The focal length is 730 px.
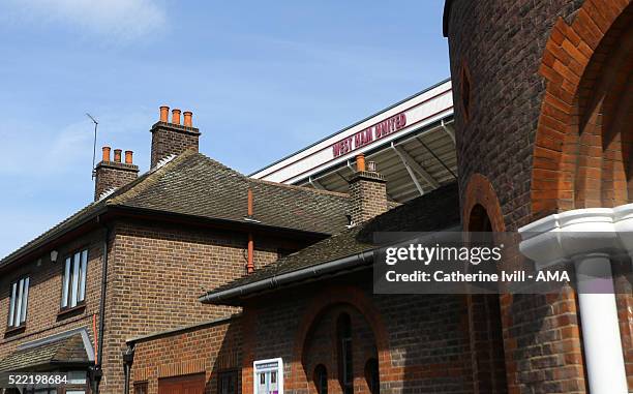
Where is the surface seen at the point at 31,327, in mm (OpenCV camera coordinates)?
(-7670, 3508, 19547)

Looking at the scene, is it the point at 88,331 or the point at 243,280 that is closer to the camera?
the point at 243,280

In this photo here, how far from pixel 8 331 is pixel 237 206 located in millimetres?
8021

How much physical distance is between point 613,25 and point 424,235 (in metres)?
4.48

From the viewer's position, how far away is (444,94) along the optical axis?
27062mm

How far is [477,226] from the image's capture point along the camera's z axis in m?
7.36

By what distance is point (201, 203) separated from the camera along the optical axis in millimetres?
18203

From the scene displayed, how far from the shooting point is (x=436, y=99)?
27453 millimetres

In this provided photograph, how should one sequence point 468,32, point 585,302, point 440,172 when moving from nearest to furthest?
1. point 585,302
2. point 468,32
3. point 440,172

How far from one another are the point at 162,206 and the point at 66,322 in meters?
3.81

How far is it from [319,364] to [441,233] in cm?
374

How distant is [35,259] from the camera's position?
20.2 metres

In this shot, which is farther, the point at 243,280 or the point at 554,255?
the point at 243,280

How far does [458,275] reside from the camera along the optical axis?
880 centimetres

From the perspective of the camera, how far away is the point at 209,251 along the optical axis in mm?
17703

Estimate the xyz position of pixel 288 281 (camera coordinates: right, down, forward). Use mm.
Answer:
(-436, 1300, 11133)

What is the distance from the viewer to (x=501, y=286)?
6.39 meters

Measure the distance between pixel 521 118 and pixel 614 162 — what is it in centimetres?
86

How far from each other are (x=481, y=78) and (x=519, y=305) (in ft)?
7.24

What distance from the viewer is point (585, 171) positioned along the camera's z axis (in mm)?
5484

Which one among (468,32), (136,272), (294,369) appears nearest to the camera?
(468,32)

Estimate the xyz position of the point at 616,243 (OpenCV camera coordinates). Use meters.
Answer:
(2.14, 0.33, 5.18)

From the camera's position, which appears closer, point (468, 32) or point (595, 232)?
point (595, 232)
